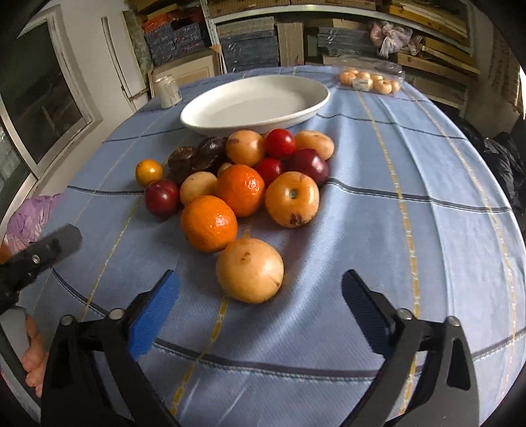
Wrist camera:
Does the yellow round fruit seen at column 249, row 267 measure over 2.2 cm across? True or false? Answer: true
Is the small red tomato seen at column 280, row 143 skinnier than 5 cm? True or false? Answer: true
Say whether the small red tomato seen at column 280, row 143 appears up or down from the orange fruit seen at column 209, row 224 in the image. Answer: up
